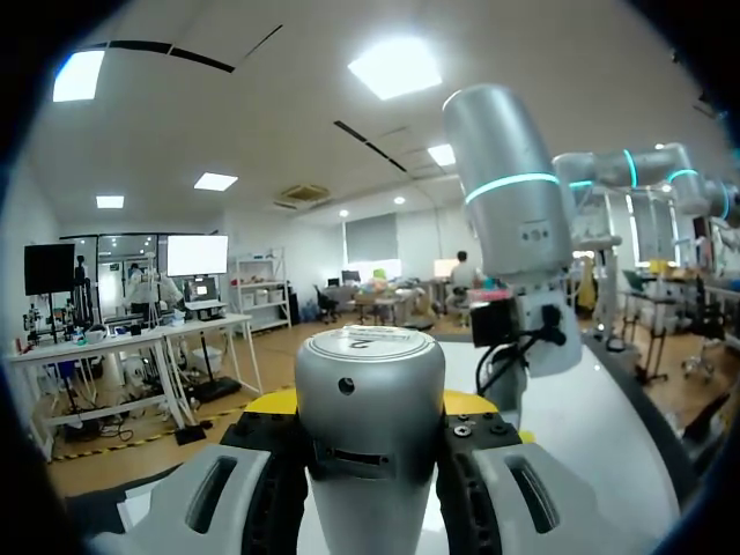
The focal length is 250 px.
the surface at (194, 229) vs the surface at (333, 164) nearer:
the surface at (333, 164)
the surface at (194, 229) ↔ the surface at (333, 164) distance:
12.6 feet
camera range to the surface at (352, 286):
19.4 feet
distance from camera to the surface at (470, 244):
16.4 feet
